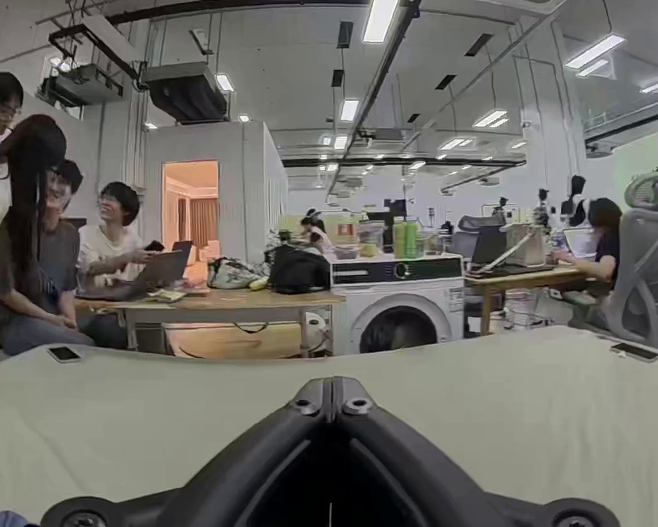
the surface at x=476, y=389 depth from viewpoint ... 0.798 metres
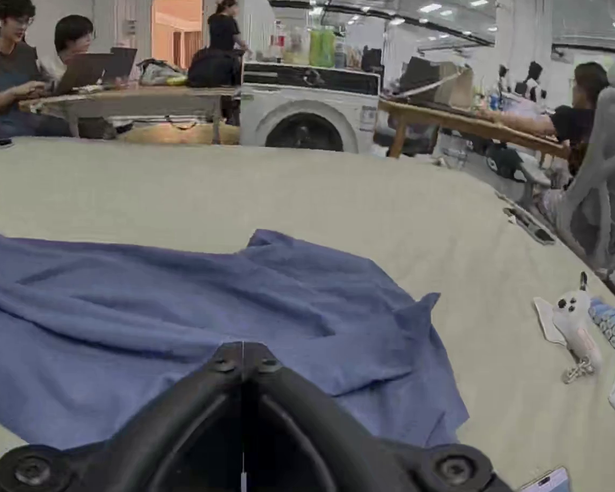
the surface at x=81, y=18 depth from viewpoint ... 1.054 metres
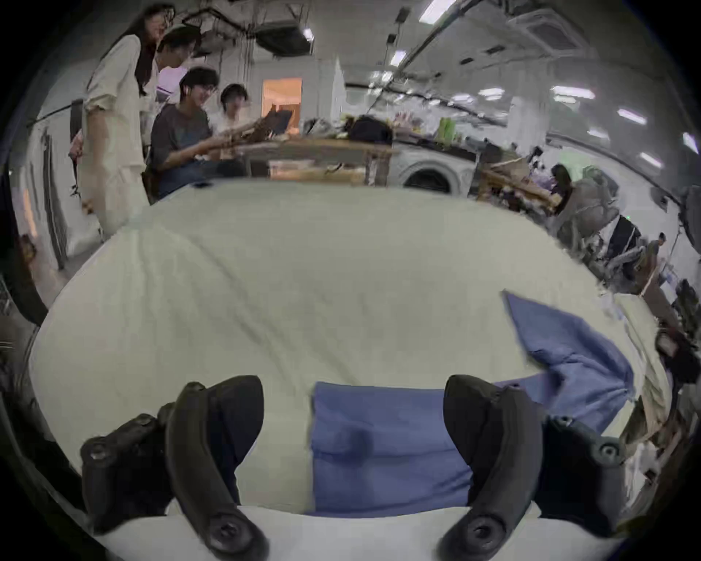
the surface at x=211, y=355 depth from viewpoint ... 0.199 metres
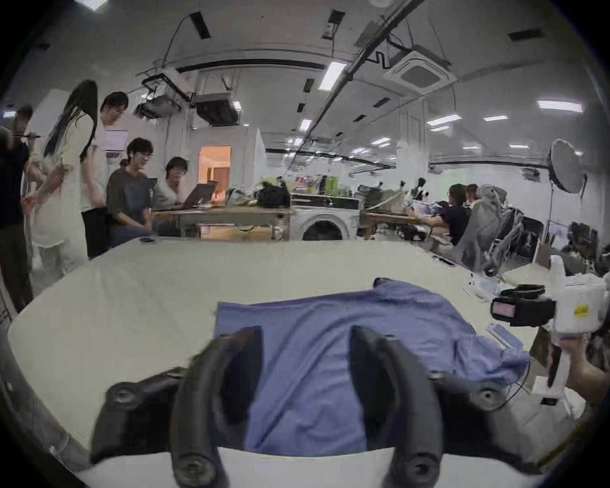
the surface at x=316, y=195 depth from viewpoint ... 1.437 metres
